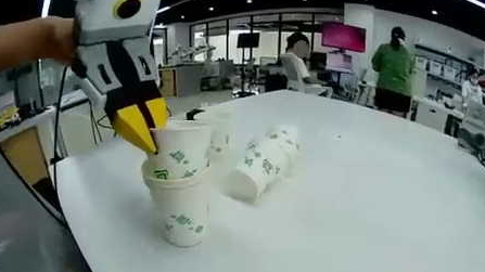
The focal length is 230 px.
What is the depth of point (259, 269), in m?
0.207
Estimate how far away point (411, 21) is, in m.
2.702
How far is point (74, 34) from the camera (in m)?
0.148
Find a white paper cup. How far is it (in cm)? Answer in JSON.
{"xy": [181, 158], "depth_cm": 18.9}
